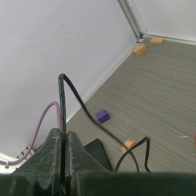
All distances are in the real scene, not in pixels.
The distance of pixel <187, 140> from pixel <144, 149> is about one hundred twenty-four millimetres.
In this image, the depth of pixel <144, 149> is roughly seven hundred one millimetres.
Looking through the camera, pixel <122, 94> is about eight hundred ninety-two millimetres away.
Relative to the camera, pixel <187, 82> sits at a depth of seven hundred eighty millimetres.
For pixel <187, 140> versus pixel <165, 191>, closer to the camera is pixel <165, 191>.
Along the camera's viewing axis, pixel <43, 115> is nine hundred fifty millimetres out.
